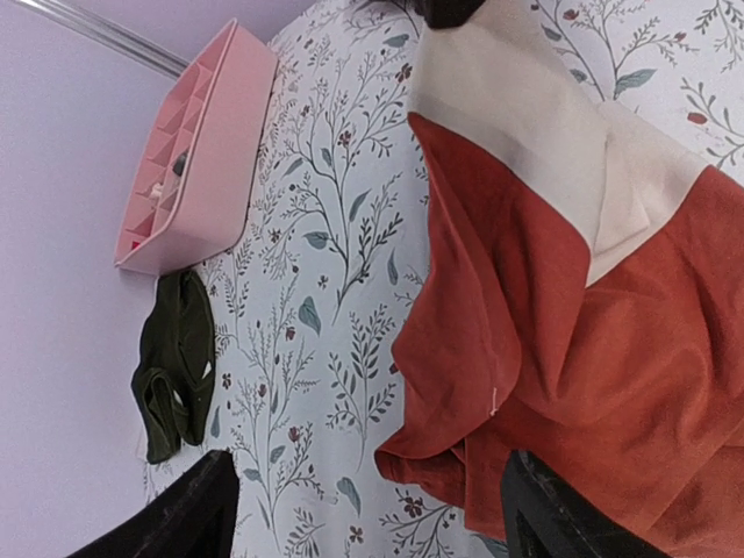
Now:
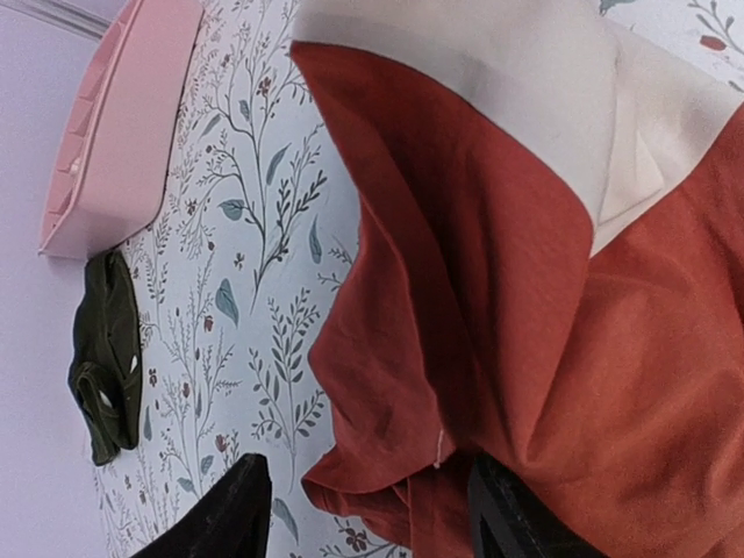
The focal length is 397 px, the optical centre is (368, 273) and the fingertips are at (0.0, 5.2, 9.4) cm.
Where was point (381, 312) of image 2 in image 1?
[448, 313]
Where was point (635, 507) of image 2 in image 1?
[630, 453]
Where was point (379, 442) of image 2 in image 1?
[443, 411]
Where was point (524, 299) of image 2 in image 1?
[551, 296]
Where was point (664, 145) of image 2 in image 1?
[652, 199]
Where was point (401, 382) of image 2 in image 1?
[462, 362]
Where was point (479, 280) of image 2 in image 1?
[521, 286]
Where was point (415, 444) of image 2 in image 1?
[472, 408]
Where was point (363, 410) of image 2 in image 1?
[432, 387]
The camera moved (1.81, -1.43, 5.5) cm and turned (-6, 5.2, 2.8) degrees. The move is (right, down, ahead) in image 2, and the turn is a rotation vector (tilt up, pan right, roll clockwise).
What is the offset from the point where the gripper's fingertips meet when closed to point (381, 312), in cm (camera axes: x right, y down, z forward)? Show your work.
In image 1: (448, 313)
Lens distortion: small
With the camera's turn undone = (448, 313) rotated by (6, -5.2, -2.8) degrees = (412, 268)
Disparity in y = 268 - 312 = -44 px
Pixels from centre = 268 - 273 = -5 px
Depth = (focal length * move down - pixels from centre * move ahead) / disparity = (397 * (-1.43) - (-5) * 5.5) / (-44) = (-567.71 - (-27.5)) / (-44) = -540.21 / (-44) = 12.3 cm
Right of the camera = (x - centre x) * depth / focal length = (381 - 368) * 12.3 / 397 = 0.4 cm
Down from the camera = (y - centre y) * depth / focal length = (312 - 273) * 12.3 / 397 = 1.2 cm
Offset = (right, down, depth) - fingertips = (0.4, 1.2, 12.3) - (0.0, 5.2, 9.4) = (0.4, -4.0, 2.9) cm
Is that point where the fingertips would close? no
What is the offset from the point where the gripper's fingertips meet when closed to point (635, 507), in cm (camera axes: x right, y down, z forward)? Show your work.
In image 1: (630, 453)
Lens distortion: too large to triangulate
Depth ≈ 8.2 cm
Right of the camera ≈ 7.6 cm
Down from the camera ≈ 6.7 cm
Offset = (right, down, depth) - fingertips = (7.6, 6.7, 8.2) - (0.0, 5.2, 9.4) = (7.6, 1.5, -1.2) cm
Is that point where the fingertips would close? no
